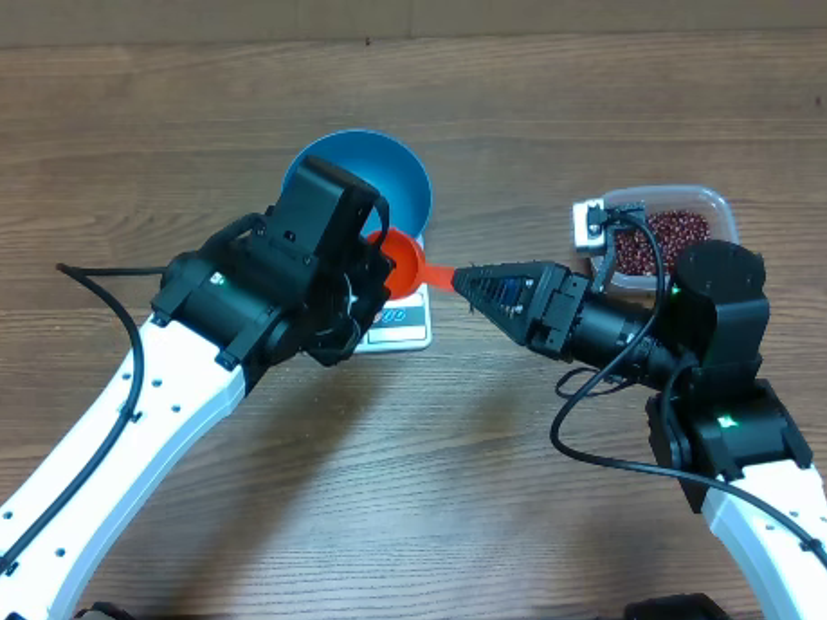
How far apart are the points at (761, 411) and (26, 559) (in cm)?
46.6
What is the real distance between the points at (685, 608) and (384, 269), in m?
0.388
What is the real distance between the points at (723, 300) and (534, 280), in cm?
13.9
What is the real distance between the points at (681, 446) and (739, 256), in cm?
13.3
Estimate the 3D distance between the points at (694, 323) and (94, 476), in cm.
39.7
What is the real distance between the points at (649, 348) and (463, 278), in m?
0.150
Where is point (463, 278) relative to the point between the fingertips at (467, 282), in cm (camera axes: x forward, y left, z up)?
-2.8, 0.7, 0.1
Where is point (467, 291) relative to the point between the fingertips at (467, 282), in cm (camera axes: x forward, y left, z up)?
-3.1, 0.5, -0.9
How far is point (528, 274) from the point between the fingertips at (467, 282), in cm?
7.2
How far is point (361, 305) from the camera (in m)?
0.640
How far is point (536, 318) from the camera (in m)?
0.619
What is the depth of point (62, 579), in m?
0.407
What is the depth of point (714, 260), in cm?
55.3
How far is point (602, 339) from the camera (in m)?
0.619
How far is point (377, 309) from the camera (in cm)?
65.9
